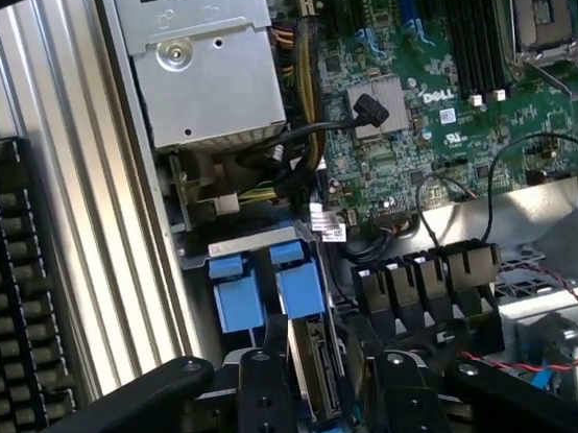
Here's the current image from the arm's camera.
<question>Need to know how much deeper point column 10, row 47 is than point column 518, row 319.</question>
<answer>roughly 5.0 centimeters</answer>
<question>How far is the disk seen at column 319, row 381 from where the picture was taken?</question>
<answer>roughly 22.5 centimeters</answer>
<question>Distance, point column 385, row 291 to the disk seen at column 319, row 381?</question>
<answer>roughly 8.5 centimeters</answer>
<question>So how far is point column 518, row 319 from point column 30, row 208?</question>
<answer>roughly 38.2 centimeters</answer>
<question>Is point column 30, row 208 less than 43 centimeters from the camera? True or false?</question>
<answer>true</answer>
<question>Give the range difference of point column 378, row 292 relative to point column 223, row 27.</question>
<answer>roughly 9.8 centimeters</answer>
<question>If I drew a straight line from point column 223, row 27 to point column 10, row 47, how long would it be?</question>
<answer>roughly 25.9 centimeters</answer>
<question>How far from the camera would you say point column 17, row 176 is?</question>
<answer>roughly 32.6 centimeters</answer>
